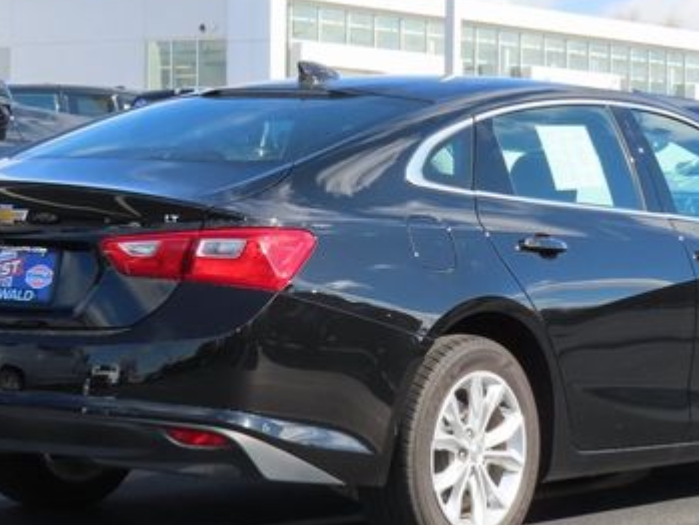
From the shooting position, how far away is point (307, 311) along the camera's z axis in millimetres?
5546

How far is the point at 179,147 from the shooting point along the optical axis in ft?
20.4

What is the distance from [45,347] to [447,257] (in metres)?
1.28

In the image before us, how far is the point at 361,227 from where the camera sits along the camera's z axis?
5.78 metres

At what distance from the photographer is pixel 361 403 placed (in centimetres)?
566

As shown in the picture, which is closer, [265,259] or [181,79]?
[265,259]

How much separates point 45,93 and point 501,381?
14832 mm

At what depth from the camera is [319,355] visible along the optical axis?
5.57 meters

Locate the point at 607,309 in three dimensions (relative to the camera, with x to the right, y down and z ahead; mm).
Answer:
(882, 161, 6445)

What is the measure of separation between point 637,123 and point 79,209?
2.32 metres

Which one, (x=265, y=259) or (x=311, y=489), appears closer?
(x=265, y=259)

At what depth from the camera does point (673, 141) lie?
715 centimetres

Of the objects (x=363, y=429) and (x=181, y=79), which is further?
(x=181, y=79)

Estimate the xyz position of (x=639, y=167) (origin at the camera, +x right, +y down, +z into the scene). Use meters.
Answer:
(1.06, -0.35, 6.88)

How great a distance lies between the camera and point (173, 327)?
5.49m

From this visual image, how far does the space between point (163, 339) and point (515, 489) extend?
1373 millimetres

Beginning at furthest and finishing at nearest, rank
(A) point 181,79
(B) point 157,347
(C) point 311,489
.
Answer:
(A) point 181,79
(C) point 311,489
(B) point 157,347

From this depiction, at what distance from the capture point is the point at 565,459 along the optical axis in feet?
20.9

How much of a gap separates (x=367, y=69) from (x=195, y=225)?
218ft

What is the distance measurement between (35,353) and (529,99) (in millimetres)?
2043

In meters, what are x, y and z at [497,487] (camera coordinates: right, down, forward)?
(0.48, 0.73, 6.12)

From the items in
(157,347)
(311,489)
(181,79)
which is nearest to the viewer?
(157,347)

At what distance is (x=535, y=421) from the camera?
6.22m
